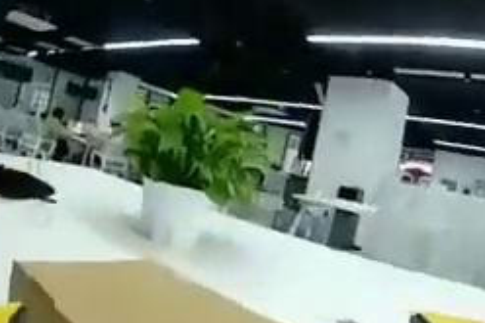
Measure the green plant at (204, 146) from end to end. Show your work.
Real size ≈ 33.0 cm
Opposite edges: (124, 118), (264, 167)
Size in pixels = sqrt((264 - 124)^2 + (167 - 118)^2) = 148 px
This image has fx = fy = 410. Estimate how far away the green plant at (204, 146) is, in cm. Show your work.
Distance = focal length * real size / size in pixels = 410 * 33.0 / 148 = 91.4 cm
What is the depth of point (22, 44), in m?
5.313
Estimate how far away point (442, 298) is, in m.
0.709
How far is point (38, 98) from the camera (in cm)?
549.4
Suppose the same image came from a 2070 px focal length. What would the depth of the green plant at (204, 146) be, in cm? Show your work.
Distance = focal length * real size / size in pixels = 2070 * 33.0 / 148 = 461.6 cm
